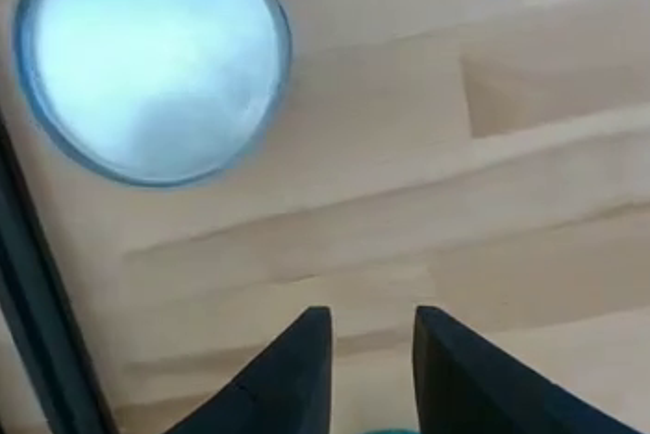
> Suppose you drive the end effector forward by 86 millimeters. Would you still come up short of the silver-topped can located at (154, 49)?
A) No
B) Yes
A
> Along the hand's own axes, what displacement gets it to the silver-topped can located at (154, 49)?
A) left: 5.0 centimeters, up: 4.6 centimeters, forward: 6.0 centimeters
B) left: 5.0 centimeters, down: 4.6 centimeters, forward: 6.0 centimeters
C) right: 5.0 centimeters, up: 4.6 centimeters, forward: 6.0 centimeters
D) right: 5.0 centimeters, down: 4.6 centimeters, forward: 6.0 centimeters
A
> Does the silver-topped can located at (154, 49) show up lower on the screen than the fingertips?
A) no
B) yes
A
